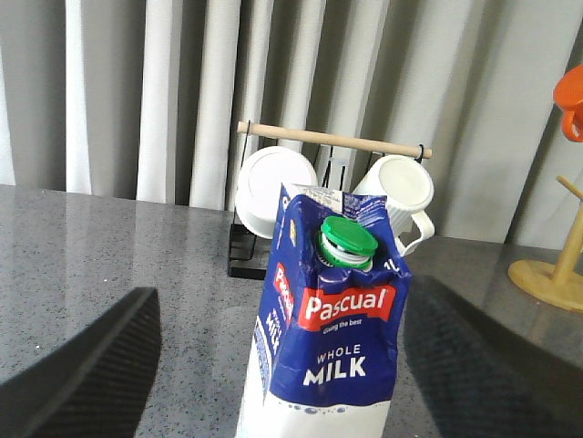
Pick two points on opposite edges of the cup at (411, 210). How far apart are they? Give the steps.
Real size ≈ 10.0 cm
Endpoints: (375, 163), (431, 236)
Apparent size = √((431 − 375)² + (236 − 163)²) = 92 px
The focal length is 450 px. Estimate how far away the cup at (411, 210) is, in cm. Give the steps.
Depth = focal length × real size ÷ apparent size = 450 × 10.0 ÷ 92 = 48.9 cm
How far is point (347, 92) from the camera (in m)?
0.669
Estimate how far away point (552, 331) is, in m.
0.543
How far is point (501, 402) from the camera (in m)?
0.072
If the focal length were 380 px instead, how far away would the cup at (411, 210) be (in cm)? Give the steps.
Depth = focal length × real size ÷ apparent size = 380 × 10.0 ÷ 92 = 41.3 cm
